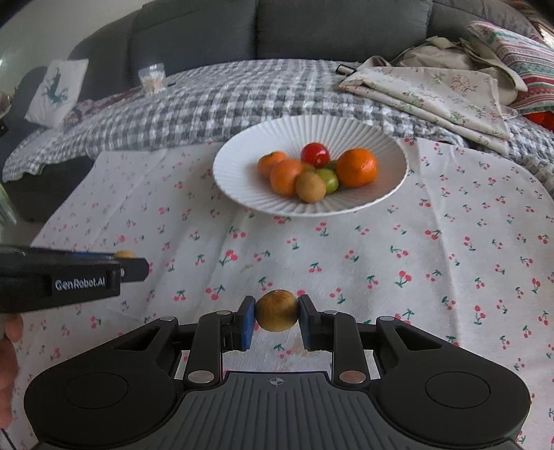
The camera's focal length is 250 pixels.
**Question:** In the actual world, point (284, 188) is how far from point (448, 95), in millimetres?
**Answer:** approximately 411 mm

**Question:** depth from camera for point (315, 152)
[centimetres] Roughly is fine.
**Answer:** approximately 28 cm

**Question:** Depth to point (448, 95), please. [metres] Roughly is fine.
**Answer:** approximately 0.36 m

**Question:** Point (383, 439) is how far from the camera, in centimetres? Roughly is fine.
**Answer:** approximately 4 cm

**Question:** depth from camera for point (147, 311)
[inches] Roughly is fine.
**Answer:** approximately 8 in

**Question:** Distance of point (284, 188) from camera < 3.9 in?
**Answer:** no

